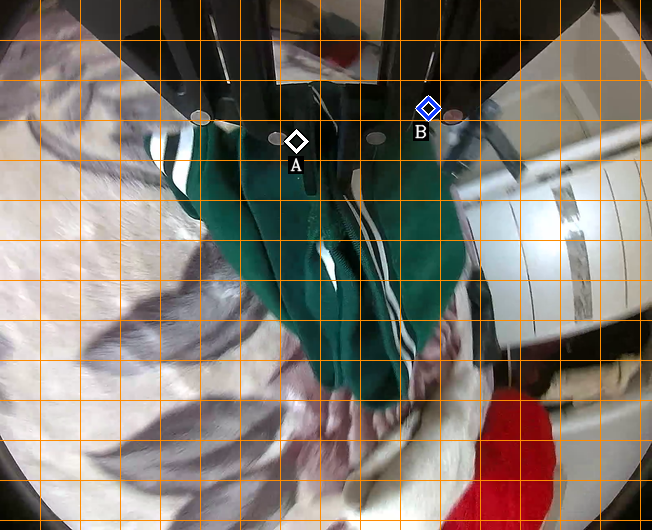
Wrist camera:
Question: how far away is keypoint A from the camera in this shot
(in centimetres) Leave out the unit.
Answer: 7.7

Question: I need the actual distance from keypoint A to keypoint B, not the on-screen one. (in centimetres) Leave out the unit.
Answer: 4.5

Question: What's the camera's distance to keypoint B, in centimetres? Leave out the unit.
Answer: 6.3

